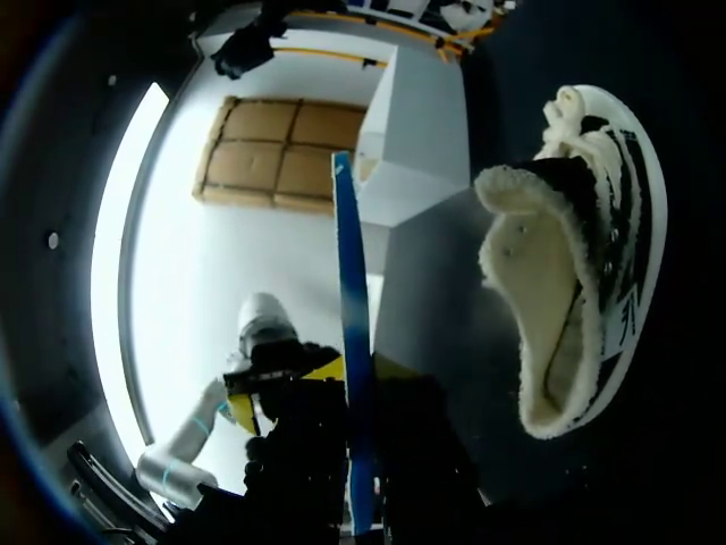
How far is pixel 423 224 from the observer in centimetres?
47.7

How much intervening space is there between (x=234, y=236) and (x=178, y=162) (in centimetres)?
83.8

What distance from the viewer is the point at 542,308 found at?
0.129 metres

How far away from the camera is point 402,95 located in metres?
0.301

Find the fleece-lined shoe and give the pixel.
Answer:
[567,274]

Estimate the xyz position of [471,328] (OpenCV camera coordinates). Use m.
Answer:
(0.137, 0.075, 0.283)

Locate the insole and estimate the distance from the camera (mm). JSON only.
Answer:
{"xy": [349, 318], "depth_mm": 82}

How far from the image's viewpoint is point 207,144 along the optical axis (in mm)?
1219

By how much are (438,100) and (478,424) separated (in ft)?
1.560

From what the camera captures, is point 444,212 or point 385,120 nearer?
point 444,212

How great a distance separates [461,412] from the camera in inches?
10.26

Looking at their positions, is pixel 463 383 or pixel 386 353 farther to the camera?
pixel 386 353

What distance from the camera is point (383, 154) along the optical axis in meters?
0.294

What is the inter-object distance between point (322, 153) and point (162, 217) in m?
1.289

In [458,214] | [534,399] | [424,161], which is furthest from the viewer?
[458,214]

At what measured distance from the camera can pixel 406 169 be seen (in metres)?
0.309

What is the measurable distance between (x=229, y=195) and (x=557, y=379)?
1.605 meters

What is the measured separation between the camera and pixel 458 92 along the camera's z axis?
326mm

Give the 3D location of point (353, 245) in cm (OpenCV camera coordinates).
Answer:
(-0.4, -0.9, 9.1)
